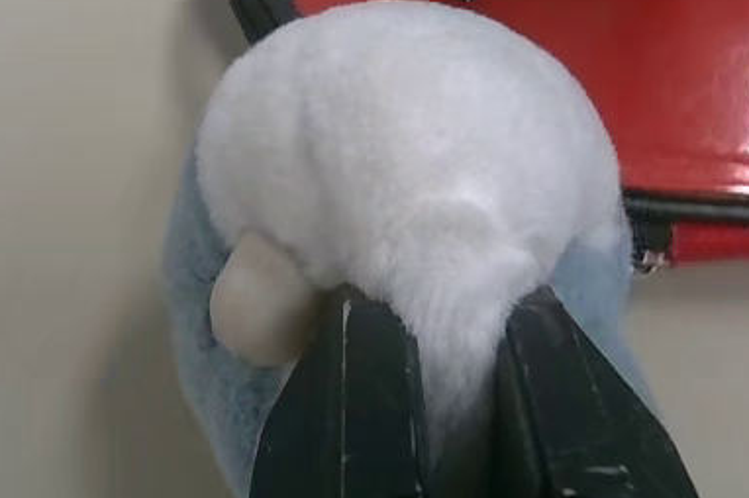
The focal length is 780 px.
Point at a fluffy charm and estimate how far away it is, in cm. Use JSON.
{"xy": [395, 148], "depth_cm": 8.5}
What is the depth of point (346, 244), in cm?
8.5
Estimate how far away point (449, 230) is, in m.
0.080
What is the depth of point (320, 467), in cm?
6.3
